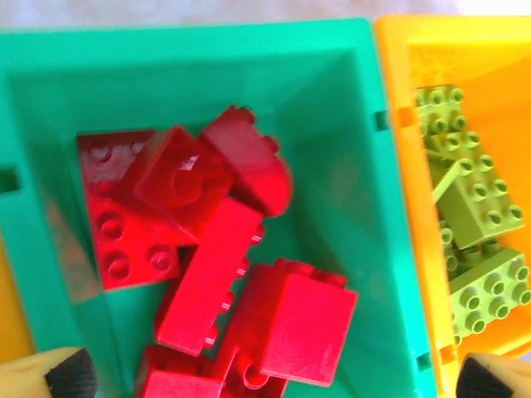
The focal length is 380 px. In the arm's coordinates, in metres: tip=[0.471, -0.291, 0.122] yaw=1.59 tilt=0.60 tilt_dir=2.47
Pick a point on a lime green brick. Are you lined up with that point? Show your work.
Lime green brick: pixel (484, 293)
Where the gripper would land if lowered straight down: (211, 315)
Error right in the image: about 0.145 m
Error up in the image: about 0.002 m
Image right, in the arm's axes = (cos(yaw), sin(yaw)) = (cos(1.59), sin(1.59)) = (-0.019, 1.000)
Image up, in the arm's axes = (-sin(yaw), cos(yaw)) = (-1.000, -0.019)
Move = error right * image right + error up * image up = 0.145 * (-0.019, 1.000) + 0.002 * (-1.000, -0.019) = (-0.005, 0.145) m
New position = tip + move = (0.471, -0.291) + (-0.005, 0.145) = (0.466, -0.146) m
Length of the move = sqrt((-0.005)^2 + 0.145^2) = 0.145 m
Lined up (within 0.02 m)? 0.145 >= 0.02, so no
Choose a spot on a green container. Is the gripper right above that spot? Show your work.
Green container: pixel (52, 86)
Where the gripper would land if lowered straight down: (211, 315)
Error right in the image: about -0.053 m
Error up in the image: about 0.074 m
Image right, in the arm's axes = (cos(yaw), sin(yaw)) = (cos(1.59), sin(1.59)) = (-0.019, 1.000)
Image up, in the arm's axes = (-sin(yaw), cos(yaw)) = (-1.000, -0.019)
Move = error right * image right + error up * image up = -0.053 * (-0.019, 1.000) + 0.074 * (-1.000, -0.019) = (-0.073, -0.054) m
New position = tip + move = (0.471, -0.291) + (-0.073, -0.054) = (0.398, -0.345) m
Length of the move = sqrt((-0.073)^2 + (-0.054)^2) = 0.091 m
Lined up (within 0.02 m)? 0.091 >= 0.02, so no
